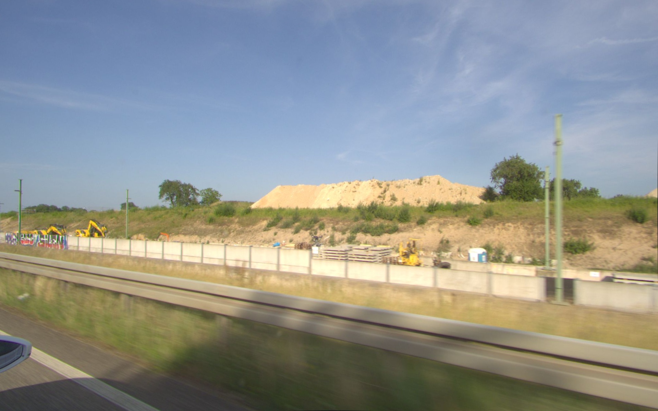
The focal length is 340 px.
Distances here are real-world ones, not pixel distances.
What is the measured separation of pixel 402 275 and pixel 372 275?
1691 mm

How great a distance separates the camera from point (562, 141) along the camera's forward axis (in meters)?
13.7

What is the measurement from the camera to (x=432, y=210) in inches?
1946

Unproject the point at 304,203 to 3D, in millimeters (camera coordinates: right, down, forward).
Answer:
(-5511, -1855, 75694)

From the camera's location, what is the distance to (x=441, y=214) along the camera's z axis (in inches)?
1882

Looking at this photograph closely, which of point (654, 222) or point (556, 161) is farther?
point (654, 222)

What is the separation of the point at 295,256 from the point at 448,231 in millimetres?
28736

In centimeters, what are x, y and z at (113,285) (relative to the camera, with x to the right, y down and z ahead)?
(-300, 99, 468)

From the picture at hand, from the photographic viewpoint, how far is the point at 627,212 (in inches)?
1447

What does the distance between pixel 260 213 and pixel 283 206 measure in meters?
10.6

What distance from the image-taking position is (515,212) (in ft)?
142

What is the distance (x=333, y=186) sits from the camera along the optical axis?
78.7 m

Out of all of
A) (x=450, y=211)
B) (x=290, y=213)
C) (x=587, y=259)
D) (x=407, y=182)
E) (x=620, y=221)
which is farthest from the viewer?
(x=407, y=182)

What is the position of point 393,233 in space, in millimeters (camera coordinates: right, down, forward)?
(8983, 2885, 47371)

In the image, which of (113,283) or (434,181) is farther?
(434,181)

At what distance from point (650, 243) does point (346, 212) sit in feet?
122

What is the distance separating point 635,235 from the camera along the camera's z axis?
109 ft

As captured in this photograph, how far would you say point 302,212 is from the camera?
62.0 meters

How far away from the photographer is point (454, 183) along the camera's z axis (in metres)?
76.1

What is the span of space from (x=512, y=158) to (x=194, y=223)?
61.8 metres

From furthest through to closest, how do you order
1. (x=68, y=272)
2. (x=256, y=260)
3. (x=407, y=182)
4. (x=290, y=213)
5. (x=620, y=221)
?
(x=407, y=182), (x=290, y=213), (x=620, y=221), (x=256, y=260), (x=68, y=272)

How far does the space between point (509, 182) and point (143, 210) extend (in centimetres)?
7941

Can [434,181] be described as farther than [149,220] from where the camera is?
No
